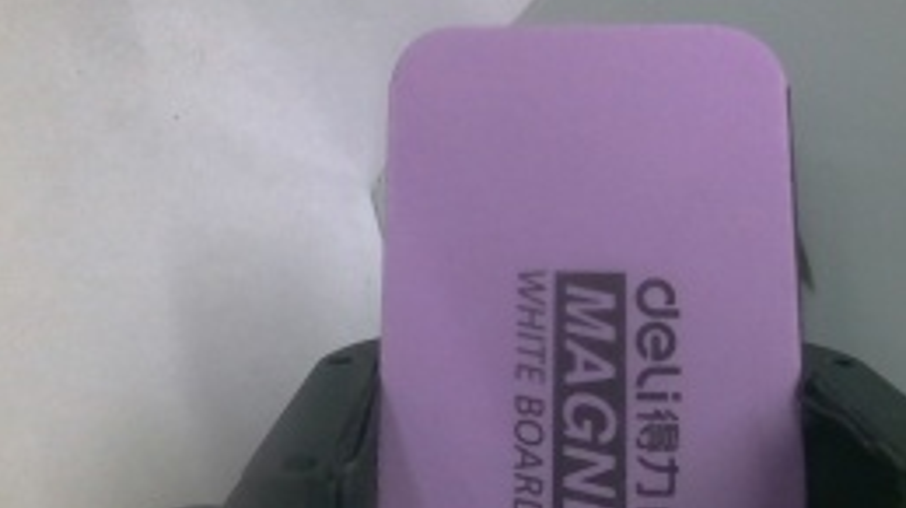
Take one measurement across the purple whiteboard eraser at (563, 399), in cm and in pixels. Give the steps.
Physical size ≈ 4.2 cm
Opposite edges: (386, 399), (795, 399)
Size in pixels = 795 − 386 = 409 px
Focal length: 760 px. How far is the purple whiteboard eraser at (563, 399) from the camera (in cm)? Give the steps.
Distance from the camera = focal length × physical size / size in pixels = 760 × 4.2 / 409 = 7.8 cm
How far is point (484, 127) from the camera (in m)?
0.082
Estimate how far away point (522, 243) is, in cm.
7.9
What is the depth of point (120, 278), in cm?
15.2
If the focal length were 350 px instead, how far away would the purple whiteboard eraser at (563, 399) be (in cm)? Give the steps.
Distance from the camera = focal length × physical size / size in pixels = 350 × 4.2 / 409 = 3.6 cm
